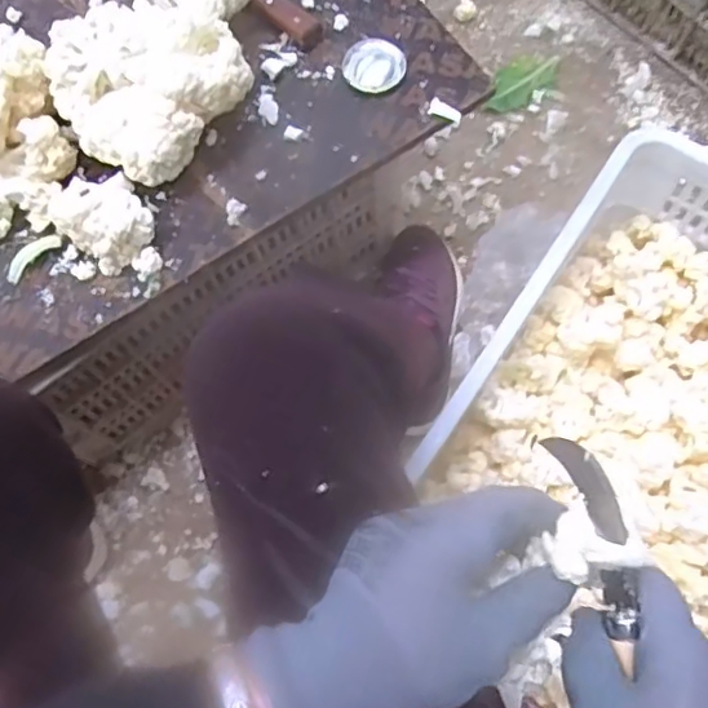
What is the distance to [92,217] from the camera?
664mm

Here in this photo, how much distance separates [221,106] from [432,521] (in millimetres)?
506

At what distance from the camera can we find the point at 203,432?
17.21 inches

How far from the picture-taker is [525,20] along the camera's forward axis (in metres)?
1.180

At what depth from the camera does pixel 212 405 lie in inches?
17.17

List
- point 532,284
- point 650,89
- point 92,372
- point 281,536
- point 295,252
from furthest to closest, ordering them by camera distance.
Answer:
point 650,89 > point 295,252 > point 92,372 > point 532,284 > point 281,536

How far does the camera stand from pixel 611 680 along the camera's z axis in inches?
12.55

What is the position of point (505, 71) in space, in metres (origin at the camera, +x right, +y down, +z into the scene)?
(0.237, -0.441, 1.139)

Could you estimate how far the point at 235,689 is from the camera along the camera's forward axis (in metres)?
0.317

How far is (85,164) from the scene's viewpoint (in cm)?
75.2

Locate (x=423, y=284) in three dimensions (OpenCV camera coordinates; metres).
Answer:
(0.086, -0.086, 0.903)

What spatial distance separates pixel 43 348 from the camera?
688 mm

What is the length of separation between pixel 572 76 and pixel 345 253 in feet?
1.630

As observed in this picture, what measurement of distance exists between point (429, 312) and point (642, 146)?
0.951 feet

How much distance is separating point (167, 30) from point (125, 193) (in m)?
0.155

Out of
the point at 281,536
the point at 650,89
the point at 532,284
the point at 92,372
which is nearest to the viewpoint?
the point at 281,536

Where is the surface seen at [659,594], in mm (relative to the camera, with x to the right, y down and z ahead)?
(141, 111, 337)

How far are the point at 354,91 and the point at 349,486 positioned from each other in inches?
19.99

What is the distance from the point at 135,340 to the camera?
0.782m

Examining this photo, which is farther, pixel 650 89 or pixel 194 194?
pixel 650 89

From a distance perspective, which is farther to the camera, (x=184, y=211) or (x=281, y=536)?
(x=184, y=211)

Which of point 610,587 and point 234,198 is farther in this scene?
point 234,198

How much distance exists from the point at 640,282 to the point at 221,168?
17.94 inches
